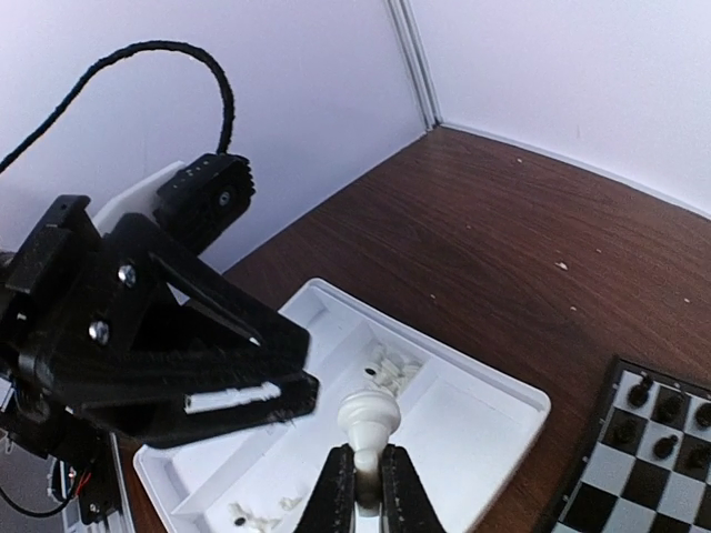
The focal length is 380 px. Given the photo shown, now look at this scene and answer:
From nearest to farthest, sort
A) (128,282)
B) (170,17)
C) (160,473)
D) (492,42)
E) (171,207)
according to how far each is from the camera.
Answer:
(128,282) < (171,207) < (160,473) < (170,17) < (492,42)

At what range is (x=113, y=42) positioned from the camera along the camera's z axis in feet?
1.165

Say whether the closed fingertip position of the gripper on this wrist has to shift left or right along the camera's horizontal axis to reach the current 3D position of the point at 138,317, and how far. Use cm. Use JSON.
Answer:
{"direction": "left", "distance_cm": 7.5}

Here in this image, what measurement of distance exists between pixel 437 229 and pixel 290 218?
273 mm

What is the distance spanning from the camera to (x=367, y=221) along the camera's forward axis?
1.693 ft

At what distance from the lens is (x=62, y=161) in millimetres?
377

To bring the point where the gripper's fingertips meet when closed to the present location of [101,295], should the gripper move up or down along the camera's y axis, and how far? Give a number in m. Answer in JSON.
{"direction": "up", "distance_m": 0.045}

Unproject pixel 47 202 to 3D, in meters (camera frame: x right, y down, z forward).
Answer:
(-0.424, -0.082, 0.383)

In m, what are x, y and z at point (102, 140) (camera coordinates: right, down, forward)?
(-0.343, -0.163, 0.402)

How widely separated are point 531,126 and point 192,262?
0.558 m

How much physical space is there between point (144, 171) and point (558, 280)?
20.85 inches

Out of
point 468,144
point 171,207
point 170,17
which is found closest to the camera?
point 171,207

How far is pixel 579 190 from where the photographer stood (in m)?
0.423

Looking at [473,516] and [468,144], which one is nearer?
[473,516]

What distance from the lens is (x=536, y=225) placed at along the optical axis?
16.01 inches

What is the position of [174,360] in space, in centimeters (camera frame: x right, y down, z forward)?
(-5.3, 2.8, 9.7)

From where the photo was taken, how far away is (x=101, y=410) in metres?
0.105

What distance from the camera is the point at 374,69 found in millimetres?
603

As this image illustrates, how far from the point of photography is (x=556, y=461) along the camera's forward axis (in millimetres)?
230

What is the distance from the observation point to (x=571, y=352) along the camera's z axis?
0.944 ft

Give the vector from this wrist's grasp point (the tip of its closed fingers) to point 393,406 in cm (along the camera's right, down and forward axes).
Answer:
(0.7, -1.6, 0.5)

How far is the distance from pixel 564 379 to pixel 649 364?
0.262 feet

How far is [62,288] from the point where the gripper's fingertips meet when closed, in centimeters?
11.3

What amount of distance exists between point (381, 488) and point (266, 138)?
54.9 centimetres

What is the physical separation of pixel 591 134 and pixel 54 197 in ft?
2.422

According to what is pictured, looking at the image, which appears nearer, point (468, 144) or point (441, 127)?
point (468, 144)
